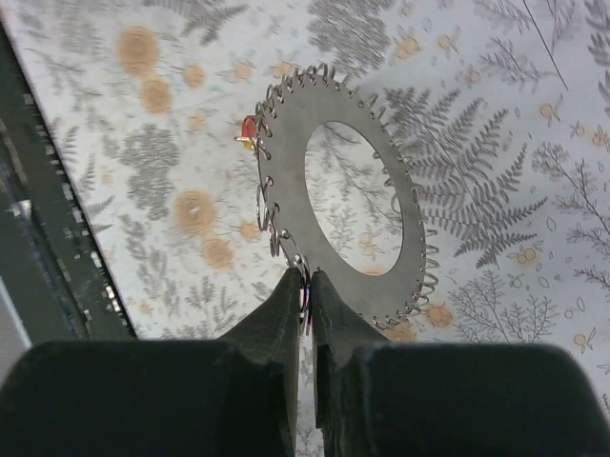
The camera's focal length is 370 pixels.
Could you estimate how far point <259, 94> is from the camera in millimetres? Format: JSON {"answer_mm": 304}
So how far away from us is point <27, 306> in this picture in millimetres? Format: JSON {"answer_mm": 385}
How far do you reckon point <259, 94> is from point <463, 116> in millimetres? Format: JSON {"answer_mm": 160}
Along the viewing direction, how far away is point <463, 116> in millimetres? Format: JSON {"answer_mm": 276}
